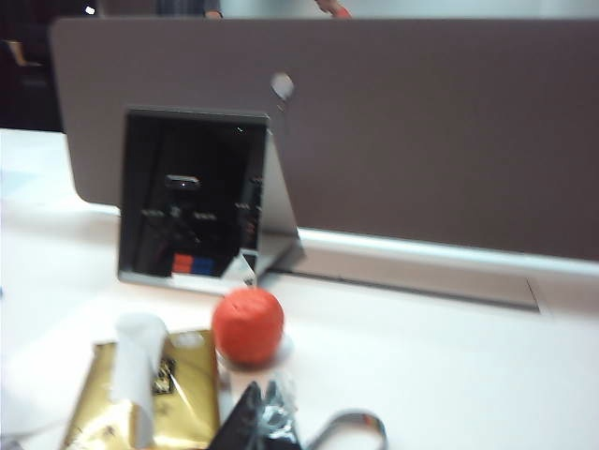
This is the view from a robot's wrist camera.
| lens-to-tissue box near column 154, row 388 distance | 0.30 m |
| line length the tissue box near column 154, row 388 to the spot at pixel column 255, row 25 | 0.51 m |
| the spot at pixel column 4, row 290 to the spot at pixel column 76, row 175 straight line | 0.31 m |
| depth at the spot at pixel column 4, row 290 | 0.54 m |
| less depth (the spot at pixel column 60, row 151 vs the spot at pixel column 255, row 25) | The spot at pixel column 255, row 25 |
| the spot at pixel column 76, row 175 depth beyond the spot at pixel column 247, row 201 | 0.26 m |
